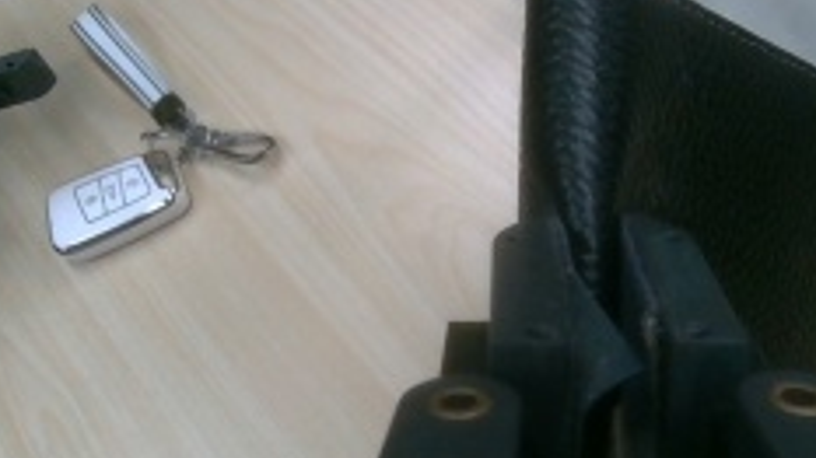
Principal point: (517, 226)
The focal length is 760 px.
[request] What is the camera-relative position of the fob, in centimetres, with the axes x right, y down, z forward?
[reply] (-19.0, -1.0, 35.7)
